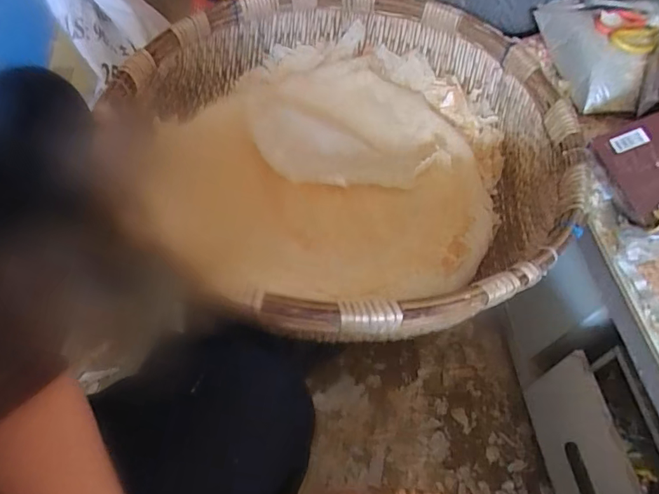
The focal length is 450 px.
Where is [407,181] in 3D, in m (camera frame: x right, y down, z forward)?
(0.133, -0.112, 0.801)

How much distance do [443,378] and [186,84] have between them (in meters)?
0.764

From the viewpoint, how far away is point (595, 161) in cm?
66.9

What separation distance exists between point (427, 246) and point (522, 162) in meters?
0.243

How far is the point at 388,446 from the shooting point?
0.824 metres

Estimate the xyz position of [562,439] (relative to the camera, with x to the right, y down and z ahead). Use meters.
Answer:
(0.361, 0.302, 0.719)

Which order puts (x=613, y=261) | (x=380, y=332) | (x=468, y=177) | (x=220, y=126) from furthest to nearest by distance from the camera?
(x=220, y=126), (x=468, y=177), (x=613, y=261), (x=380, y=332)

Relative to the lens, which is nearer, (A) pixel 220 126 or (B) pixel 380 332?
(B) pixel 380 332

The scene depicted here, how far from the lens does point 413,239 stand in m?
0.711

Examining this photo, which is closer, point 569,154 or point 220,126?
point 569,154

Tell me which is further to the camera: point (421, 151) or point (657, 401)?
point (421, 151)

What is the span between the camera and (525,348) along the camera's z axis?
809 millimetres

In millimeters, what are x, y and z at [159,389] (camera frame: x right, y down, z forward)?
(-211, 177, 541)

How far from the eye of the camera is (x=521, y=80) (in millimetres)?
798

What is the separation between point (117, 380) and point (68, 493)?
285 mm

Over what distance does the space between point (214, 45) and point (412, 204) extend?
1.620 feet

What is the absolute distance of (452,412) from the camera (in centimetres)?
88.1

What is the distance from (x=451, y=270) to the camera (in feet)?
2.146

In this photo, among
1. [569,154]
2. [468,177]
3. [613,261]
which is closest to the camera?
[613,261]

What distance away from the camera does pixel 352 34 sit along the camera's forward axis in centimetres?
90.6

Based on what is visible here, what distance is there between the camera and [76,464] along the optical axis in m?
0.270

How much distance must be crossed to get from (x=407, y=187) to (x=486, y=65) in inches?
11.00

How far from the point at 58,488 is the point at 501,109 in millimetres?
850
